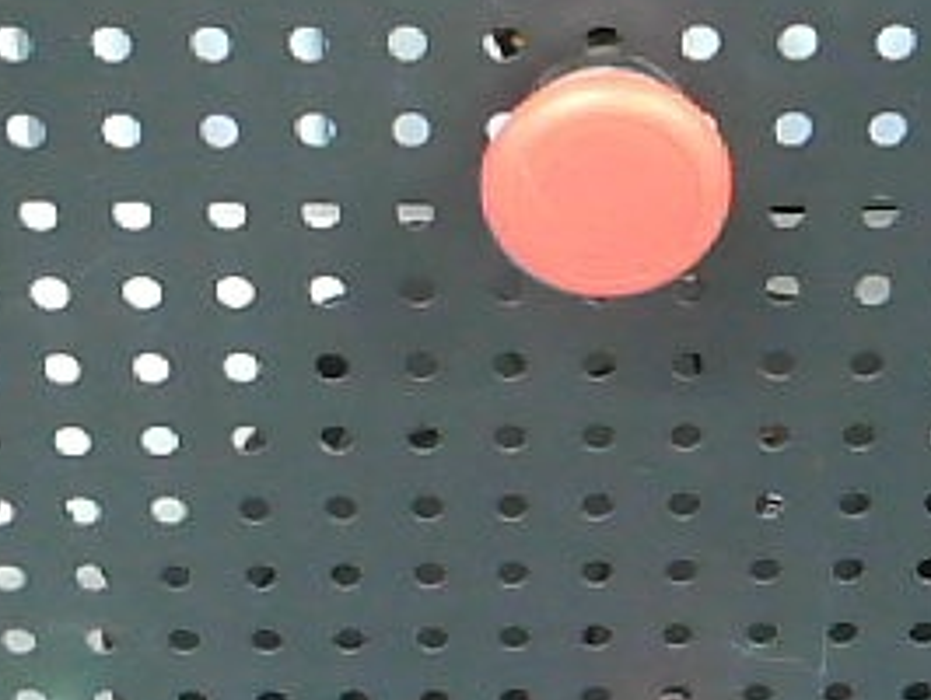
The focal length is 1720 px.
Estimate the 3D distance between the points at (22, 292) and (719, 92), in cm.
12.5
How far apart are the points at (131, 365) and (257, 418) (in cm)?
2.4
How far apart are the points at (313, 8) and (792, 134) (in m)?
0.08
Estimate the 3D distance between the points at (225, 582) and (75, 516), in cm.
3.1
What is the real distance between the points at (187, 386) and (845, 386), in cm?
11.7
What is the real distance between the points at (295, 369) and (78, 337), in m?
0.04
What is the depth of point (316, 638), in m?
0.33
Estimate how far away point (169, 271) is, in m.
0.29
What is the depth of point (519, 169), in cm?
26.2
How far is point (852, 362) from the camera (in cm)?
30.3
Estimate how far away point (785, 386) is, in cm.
30.6
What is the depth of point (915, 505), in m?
0.32
